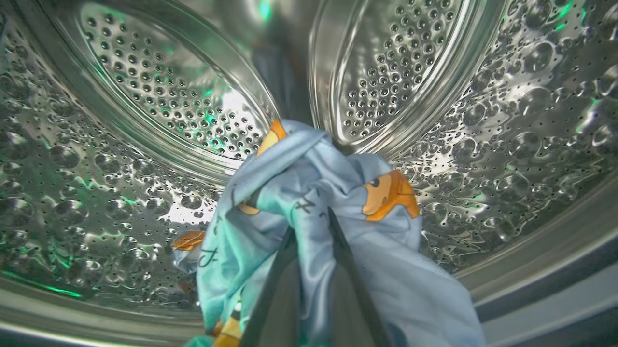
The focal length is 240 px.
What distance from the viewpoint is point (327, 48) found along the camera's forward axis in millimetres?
289

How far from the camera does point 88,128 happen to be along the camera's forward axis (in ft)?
0.868

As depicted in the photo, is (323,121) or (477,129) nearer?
(477,129)

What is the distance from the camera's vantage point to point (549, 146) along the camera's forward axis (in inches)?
7.51

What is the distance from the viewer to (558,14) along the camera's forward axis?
0.179 m

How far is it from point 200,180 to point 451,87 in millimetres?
357

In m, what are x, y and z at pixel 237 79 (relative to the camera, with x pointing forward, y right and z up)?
(0.304, -0.091, 0.134)

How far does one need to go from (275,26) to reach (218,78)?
9.7 cm

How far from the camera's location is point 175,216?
0.288m

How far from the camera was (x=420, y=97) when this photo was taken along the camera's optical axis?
327 mm

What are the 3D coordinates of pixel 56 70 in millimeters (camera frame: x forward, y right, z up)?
(244, -277, 126)

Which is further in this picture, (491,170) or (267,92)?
(267,92)

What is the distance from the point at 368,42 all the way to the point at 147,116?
0.304 m

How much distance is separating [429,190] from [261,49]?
25.7 centimetres

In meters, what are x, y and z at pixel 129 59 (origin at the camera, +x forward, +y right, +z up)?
(0.279, -0.217, 0.152)

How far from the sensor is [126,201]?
0.859 ft

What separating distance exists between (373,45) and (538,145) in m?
0.205

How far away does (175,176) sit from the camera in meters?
0.323

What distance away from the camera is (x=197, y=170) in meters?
0.347

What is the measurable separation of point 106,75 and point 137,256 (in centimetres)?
22.6

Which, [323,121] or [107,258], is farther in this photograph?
[323,121]
